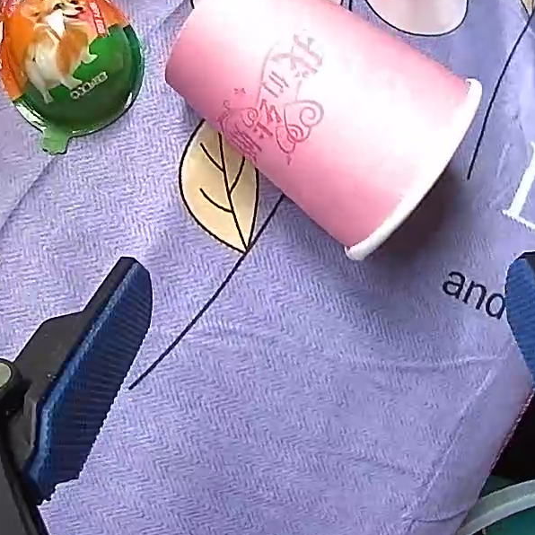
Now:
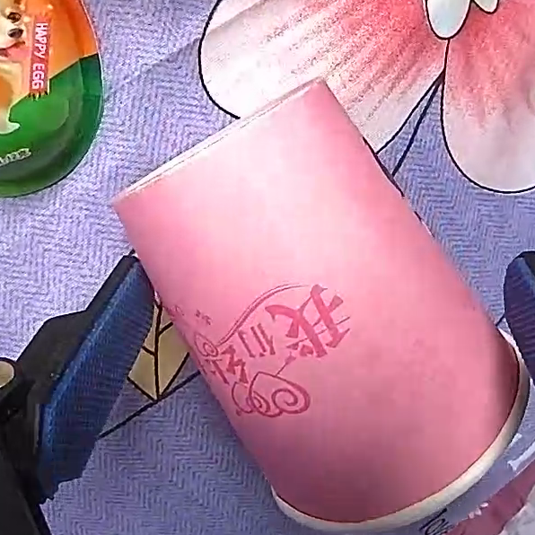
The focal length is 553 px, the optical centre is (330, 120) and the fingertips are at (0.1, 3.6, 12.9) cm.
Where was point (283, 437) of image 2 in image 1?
[324, 156]
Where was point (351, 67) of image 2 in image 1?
out of view
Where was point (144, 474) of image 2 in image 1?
[259, 328]
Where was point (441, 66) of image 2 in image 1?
out of view
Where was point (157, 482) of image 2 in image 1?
[272, 333]
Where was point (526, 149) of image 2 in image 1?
[438, 2]
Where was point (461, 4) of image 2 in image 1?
out of view
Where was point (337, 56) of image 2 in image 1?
out of view
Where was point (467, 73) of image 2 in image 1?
out of view
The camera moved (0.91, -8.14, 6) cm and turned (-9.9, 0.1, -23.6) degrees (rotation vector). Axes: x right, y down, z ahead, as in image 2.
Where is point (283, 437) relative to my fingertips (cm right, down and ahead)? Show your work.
Same point in image 1: (324, 156)
Lens distortion: too large to triangulate
Depth ≈ 9.4 cm
Right of the camera ≈ -0.9 cm
Down from the camera ≈ 6.2 cm
Offset = (right, down, depth) − fingertips = (-0.9, 6.2, 9.4) − (0.1, 3.6, 12.9) = (-1.0, 2.6, -3.5) cm
If I closed now, would that point be between the fingertips? maybe
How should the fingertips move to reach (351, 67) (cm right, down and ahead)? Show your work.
Same point in image 1: out of view, so can't triangulate
Depth ≈ 15.5 cm
Right of the camera = (x − centre x) × depth / focal length = (351 − 330) × 15.5 / 553 = 0.6 cm
Down from the camera = (y − centre y) × depth / focal length = (67 − 120) × 15.5 / 553 = -1.5 cm
Offset = (right, down, depth) − fingertips = (0.6, -1.5, 15.5) − (0.1, 3.6, 12.9) = (0.5, -5.1, 2.6) cm
If I closed now, would that point be between the fingertips? no
